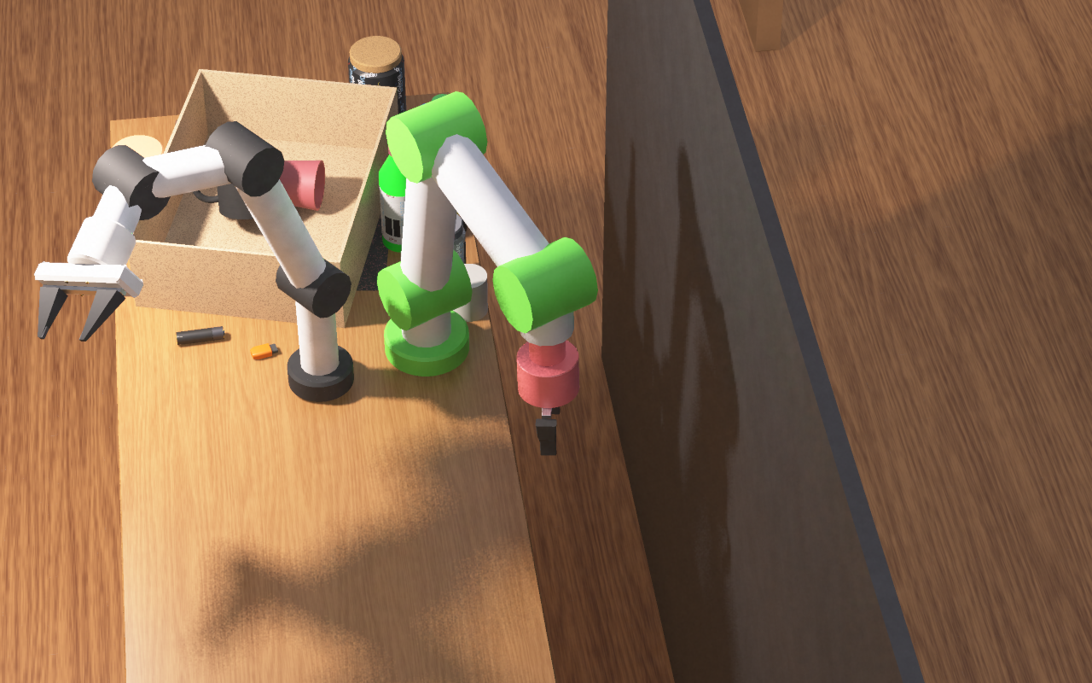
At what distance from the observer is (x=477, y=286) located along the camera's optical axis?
3.674 metres

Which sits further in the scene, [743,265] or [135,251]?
[135,251]

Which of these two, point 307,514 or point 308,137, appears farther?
point 308,137

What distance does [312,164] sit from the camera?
3.852 metres

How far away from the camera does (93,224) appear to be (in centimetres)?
323.3

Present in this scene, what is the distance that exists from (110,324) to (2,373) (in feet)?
0.683

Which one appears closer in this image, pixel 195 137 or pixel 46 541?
pixel 195 137

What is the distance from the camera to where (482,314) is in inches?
146.26

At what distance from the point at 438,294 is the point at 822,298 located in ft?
4.154

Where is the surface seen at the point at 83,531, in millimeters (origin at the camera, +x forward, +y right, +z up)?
(4243, -740, -303)

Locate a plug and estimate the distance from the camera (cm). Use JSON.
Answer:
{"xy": [263, 351], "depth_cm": 365.2}

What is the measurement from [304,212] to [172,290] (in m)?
0.273

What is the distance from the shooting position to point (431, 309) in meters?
3.559

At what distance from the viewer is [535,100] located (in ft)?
16.657

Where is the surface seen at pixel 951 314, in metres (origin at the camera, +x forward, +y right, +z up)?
(4.623, 0.707, 0.047)

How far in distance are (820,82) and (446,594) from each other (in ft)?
6.779

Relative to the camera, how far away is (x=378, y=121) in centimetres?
395.7

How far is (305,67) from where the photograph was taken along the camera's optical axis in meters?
5.154
